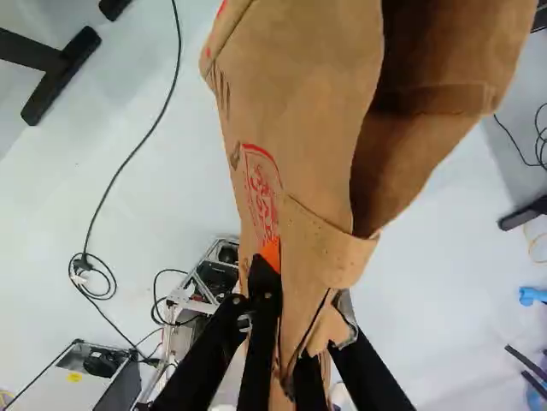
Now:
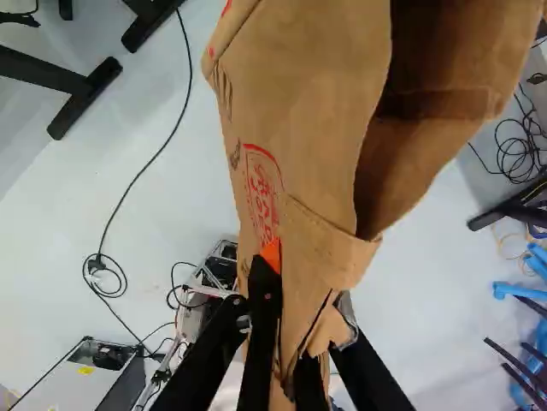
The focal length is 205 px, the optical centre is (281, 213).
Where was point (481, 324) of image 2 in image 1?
[503, 331]
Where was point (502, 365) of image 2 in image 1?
[522, 373]
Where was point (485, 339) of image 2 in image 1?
[506, 347]
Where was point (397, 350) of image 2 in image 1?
[410, 358]
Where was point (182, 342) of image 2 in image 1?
[170, 364]
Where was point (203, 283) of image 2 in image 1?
[192, 297]
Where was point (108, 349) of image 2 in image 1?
[100, 354]
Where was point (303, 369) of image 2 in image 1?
on the gripper
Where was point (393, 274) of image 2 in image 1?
[411, 278]
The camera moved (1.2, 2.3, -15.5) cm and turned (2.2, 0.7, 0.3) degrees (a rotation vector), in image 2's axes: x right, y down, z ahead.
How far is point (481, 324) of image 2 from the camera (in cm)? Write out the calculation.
In image 1: (503, 331)
Lens distortion: too large to triangulate
Estimated depth ≈ 145.1 cm
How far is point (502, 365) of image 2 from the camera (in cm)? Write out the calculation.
In image 1: (522, 373)
Lens distortion: too large to triangulate
Estimated depth ≈ 154.8 cm
